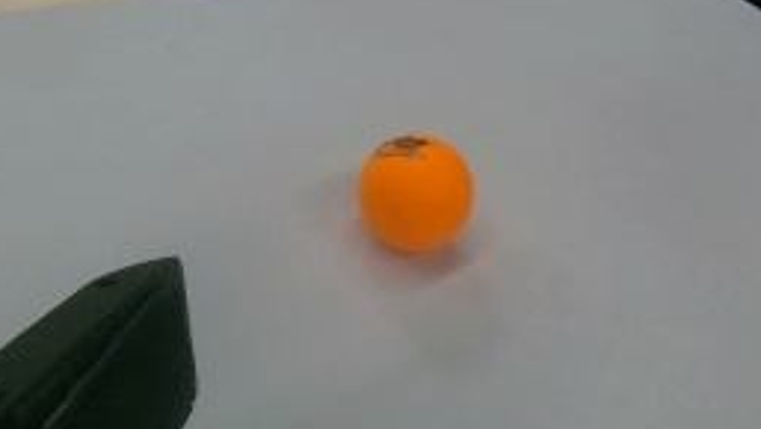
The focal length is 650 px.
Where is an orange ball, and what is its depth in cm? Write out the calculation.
Position in the image: (413, 176)
Edge pixels: (416, 134), (416, 252)
Size in pixels = 252 - 134 = 118 px
True size: about 3.9 cm
Depth = focal length * true size / size in pixels = 650 * 3.9 / 118 = 21.5 cm
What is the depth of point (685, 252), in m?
0.26
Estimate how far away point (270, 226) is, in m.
0.23
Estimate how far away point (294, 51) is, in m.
0.30
